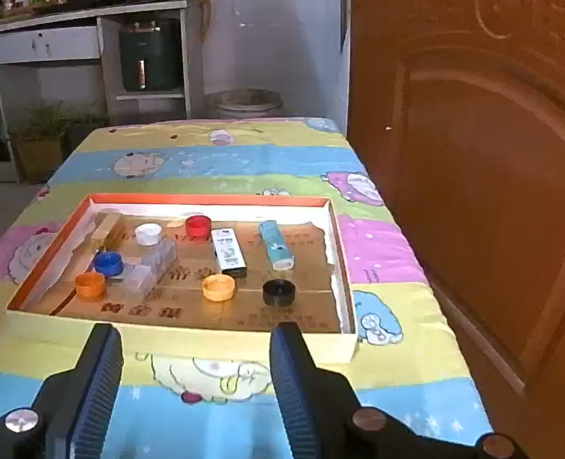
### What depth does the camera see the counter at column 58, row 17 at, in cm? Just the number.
136.3

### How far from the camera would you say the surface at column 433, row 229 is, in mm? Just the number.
782

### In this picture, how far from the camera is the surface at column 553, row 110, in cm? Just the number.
47.9

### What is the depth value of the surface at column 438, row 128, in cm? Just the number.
71.5

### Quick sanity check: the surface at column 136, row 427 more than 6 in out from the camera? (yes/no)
Yes.

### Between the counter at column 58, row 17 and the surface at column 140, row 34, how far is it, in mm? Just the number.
346

